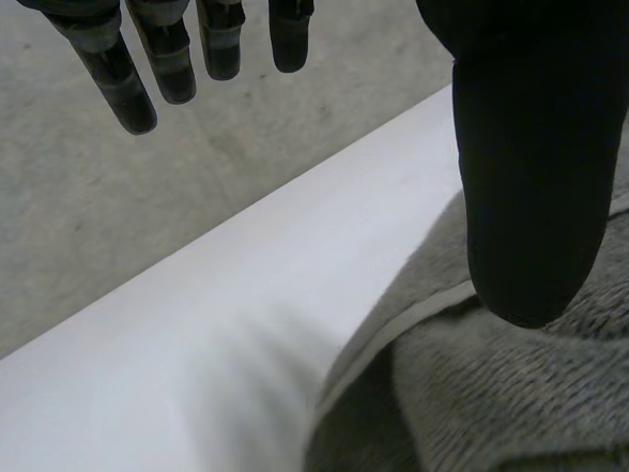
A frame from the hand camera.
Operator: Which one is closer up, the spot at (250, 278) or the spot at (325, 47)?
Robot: The spot at (250, 278) is the nearer one.
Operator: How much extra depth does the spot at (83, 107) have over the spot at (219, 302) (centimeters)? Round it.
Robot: Roughly 8 cm.
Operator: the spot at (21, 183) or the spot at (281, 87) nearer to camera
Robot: The spot at (21, 183).
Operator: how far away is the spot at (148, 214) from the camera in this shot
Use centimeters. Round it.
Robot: 60 cm.
